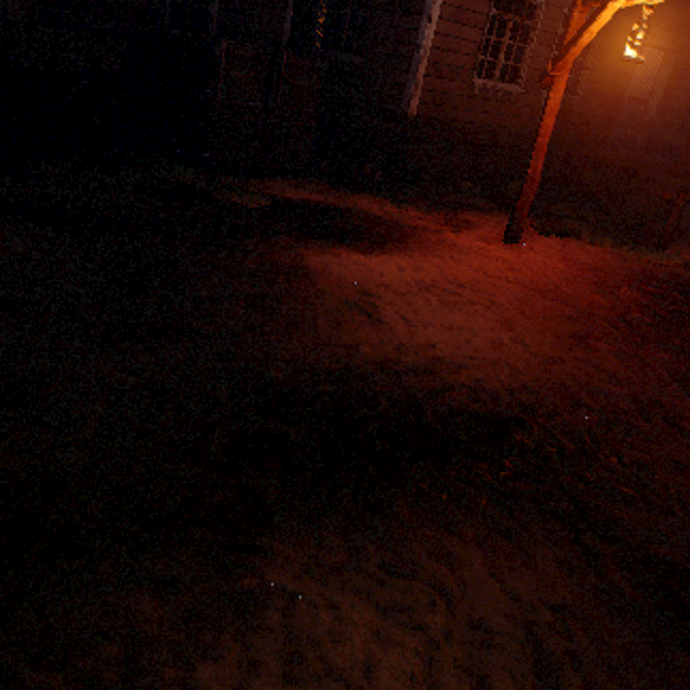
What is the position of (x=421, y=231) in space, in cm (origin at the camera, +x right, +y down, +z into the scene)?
(96, -149, 896)

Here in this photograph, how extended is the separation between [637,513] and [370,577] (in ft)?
5.49

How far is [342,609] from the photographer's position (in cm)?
265

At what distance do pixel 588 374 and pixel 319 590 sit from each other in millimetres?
3472

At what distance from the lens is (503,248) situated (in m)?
8.92

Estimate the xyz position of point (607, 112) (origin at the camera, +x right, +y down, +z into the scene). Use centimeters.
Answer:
(549, -497, 1482)

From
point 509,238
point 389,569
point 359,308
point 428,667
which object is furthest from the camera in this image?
point 509,238

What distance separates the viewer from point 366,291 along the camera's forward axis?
626cm

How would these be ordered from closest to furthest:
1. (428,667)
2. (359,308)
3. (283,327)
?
1. (428,667)
2. (283,327)
3. (359,308)

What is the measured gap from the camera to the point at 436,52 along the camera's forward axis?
10.9 m

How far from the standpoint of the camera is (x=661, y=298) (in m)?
8.18

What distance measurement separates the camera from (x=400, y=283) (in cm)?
669

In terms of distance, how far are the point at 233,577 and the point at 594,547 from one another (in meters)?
1.77

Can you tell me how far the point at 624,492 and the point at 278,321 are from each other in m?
2.59

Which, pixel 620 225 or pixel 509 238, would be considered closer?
pixel 509 238

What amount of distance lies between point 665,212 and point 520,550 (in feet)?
35.7

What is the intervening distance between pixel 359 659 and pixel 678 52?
54.5ft

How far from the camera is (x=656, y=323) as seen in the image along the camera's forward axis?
713 centimetres

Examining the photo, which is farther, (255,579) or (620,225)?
(620,225)

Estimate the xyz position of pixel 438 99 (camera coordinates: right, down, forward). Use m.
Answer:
(1.52, -4.11, 11.41)

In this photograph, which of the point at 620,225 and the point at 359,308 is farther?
the point at 620,225

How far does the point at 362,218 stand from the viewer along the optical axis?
9.03 m

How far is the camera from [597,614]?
2975 mm
